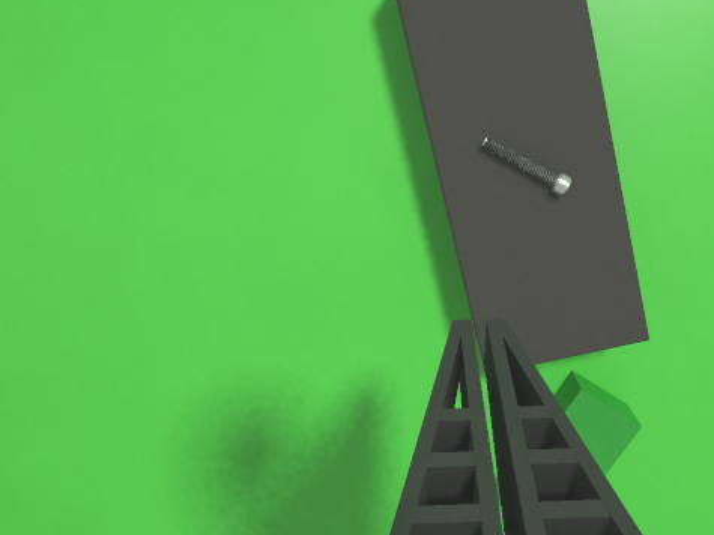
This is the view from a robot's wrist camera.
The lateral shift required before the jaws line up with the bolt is 2.3 cm to the right.
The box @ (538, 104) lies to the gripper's right.
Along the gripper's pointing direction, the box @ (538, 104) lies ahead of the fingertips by 9.2 cm.
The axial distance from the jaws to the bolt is 8.1 cm.
